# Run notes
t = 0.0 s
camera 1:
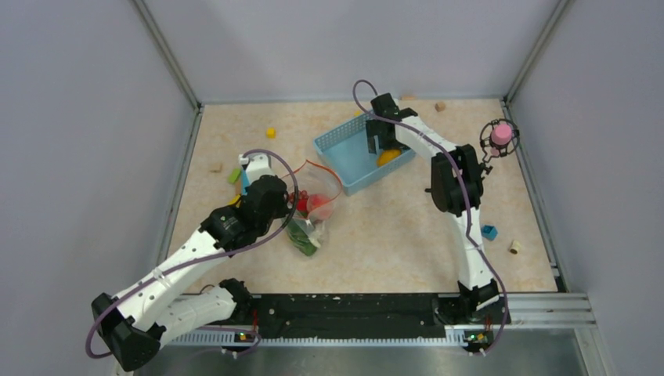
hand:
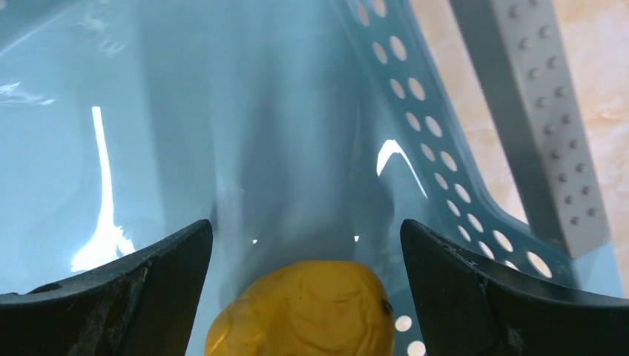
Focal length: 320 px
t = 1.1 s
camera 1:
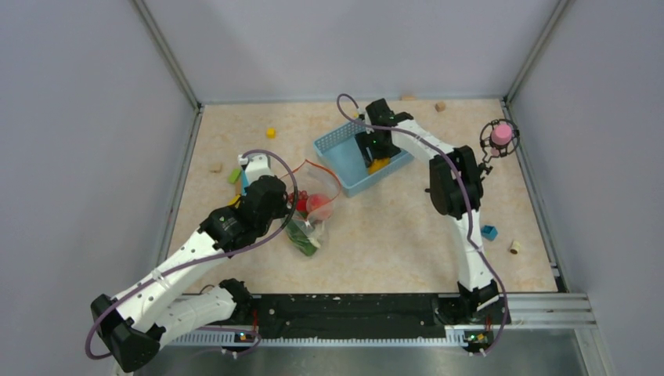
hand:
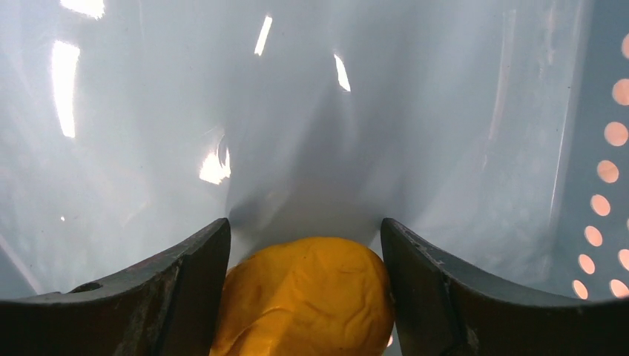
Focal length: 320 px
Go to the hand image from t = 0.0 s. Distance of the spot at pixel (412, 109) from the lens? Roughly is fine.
120 mm.

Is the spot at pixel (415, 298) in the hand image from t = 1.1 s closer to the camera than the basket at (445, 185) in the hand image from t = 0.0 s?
Yes.

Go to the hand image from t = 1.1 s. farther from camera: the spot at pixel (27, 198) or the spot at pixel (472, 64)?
The spot at pixel (27, 198).

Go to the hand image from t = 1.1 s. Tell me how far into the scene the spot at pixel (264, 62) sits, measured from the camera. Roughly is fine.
120 mm.

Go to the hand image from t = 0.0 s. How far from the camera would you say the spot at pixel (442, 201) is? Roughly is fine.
145 mm.

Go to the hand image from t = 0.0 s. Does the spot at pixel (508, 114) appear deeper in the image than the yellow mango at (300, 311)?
No.

